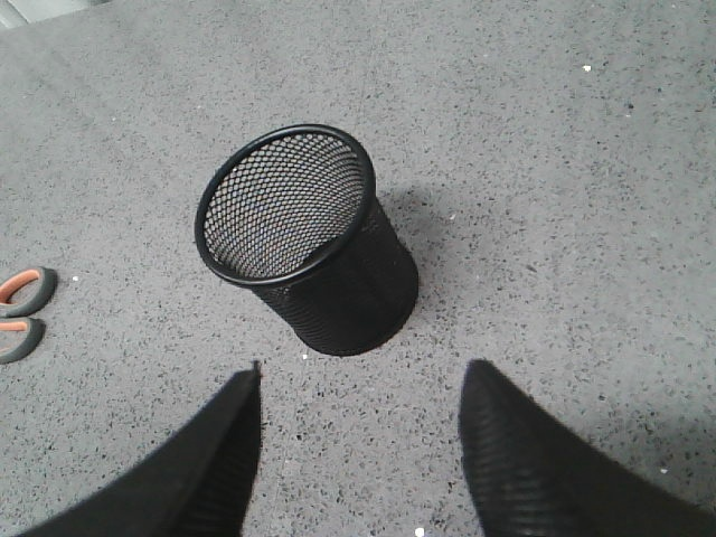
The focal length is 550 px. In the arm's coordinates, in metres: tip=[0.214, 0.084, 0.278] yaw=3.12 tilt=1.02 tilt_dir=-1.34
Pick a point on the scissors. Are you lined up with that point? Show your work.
Scissors: at (13, 312)
Going straight down, the gripper lands at: (503, 522)
Offset right in the image ≈ -0.335 m
Offset up in the image ≈ 0.168 m
Image right, in the arm's axes = (cos(yaw), sin(yaw)) = (cos(3.12), sin(3.12)) = (-1.000, 0.022)
Image up, in the arm's axes = (-sin(yaw), cos(yaw)) = (-0.022, -1.000)
Move = offset right × image right + offset up × image up = -0.335 × (-1.000, 0.022) + 0.168 × (-0.022, -1.000) = (0.331, -0.175) m
Target = tip + move = (0.214, 0.084) + (0.331, -0.175) = (0.545, -0.091) m
Distance to move = √(0.331² + (-0.175)²) = 0.374 m
Lined up (within 0.02 m)? 0.374 ≥ 0.02, so no
